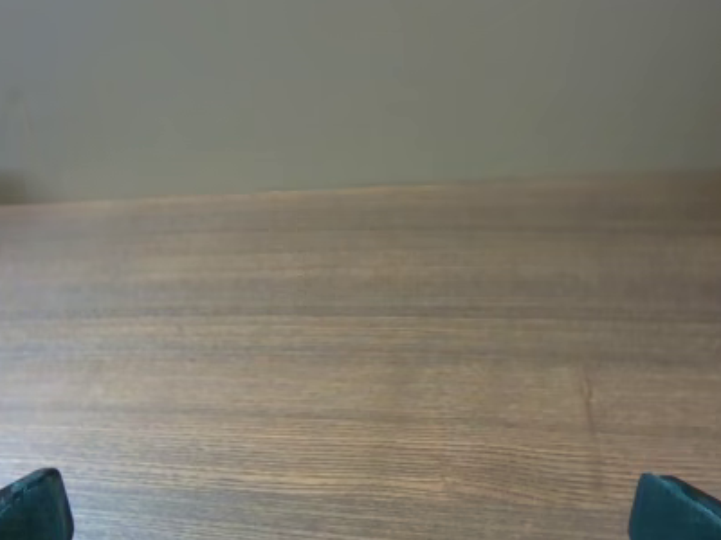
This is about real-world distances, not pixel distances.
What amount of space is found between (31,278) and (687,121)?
1.993 ft

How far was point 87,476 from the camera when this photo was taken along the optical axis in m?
0.310

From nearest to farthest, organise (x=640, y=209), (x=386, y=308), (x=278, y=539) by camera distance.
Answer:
1. (x=278, y=539)
2. (x=386, y=308)
3. (x=640, y=209)

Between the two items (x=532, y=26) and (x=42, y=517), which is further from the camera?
(x=532, y=26)

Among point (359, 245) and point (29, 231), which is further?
point (29, 231)

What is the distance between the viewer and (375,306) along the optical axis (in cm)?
41.8

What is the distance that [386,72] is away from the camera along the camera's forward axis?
21.50 inches

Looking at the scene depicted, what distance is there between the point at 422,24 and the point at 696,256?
0.976 feet

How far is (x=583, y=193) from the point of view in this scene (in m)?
0.537

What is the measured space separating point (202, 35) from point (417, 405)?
1.346 ft

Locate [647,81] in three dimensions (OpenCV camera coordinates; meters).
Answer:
(0.256, -0.168, 0.521)

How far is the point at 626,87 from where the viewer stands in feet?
1.726

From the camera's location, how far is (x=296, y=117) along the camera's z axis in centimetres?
58.1

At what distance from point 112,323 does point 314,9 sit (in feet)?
1.049

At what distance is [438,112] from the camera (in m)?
0.560

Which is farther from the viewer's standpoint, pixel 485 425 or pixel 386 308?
pixel 386 308

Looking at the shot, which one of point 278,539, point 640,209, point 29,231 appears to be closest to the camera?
point 278,539

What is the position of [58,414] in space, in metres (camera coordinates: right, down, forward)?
(-0.185, 0.089, 0.356)

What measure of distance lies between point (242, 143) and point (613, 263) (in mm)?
374

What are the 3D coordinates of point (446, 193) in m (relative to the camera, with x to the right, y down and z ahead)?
(0.083, -0.074, 0.570)

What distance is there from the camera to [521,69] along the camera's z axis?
0.529 meters

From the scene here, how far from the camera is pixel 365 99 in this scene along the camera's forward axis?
0.562 m

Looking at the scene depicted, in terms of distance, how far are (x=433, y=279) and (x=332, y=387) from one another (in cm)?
13.2
